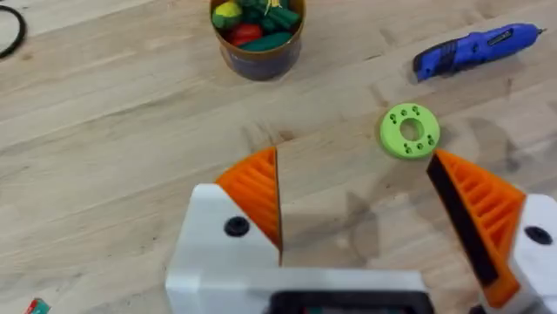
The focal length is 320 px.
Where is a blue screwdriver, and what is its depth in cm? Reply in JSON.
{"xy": [474, 51], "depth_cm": 50.8}
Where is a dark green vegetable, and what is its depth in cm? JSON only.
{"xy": [267, 40], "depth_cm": 48.7}
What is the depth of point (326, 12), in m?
0.574
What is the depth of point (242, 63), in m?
0.479
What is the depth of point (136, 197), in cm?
48.6
